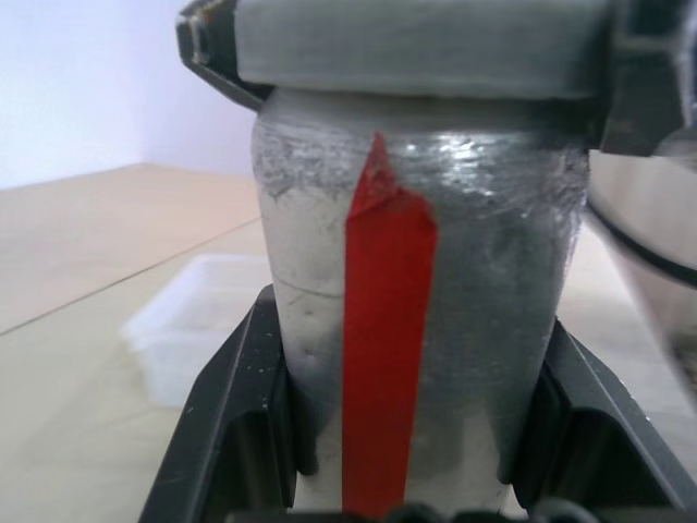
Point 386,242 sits 0.06 meters from the camera.
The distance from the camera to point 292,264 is 0.06 meters.
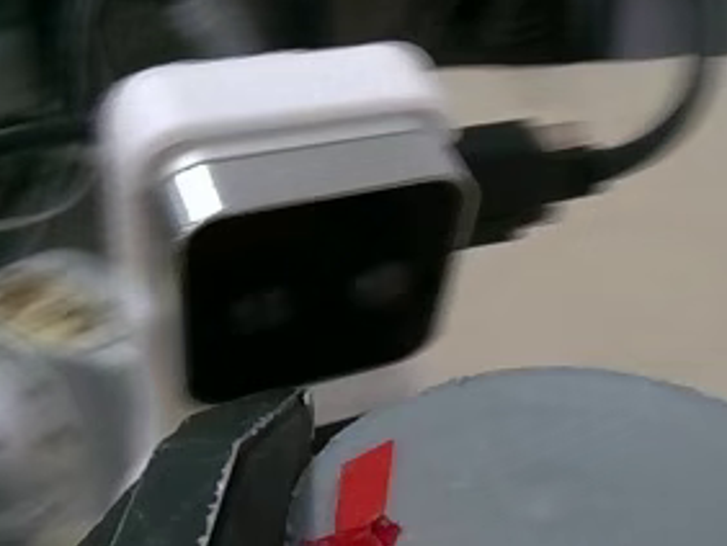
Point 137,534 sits 0.07 meters from the camera.
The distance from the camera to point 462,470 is 0.09 meters.
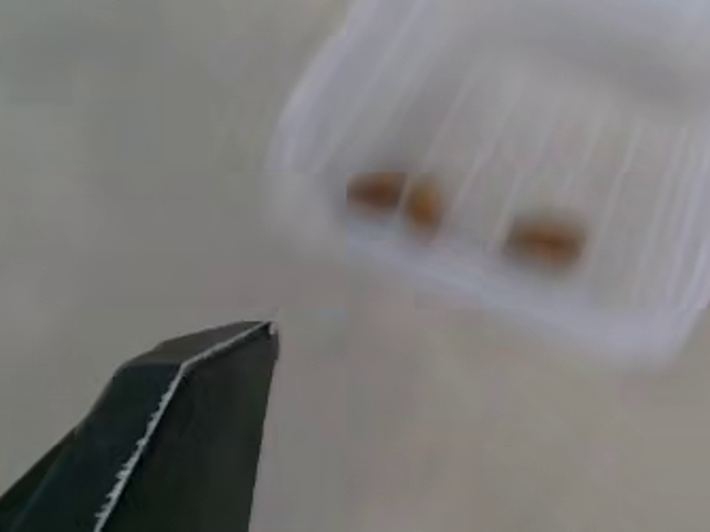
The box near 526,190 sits 0.25 meters from the camera.
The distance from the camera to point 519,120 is 0.27 meters.
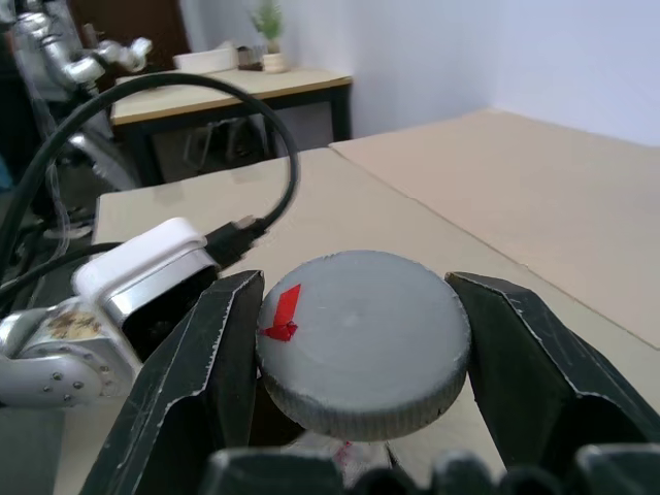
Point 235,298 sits 0.08 meters from the camera.
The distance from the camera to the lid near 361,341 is 0.08 meters.
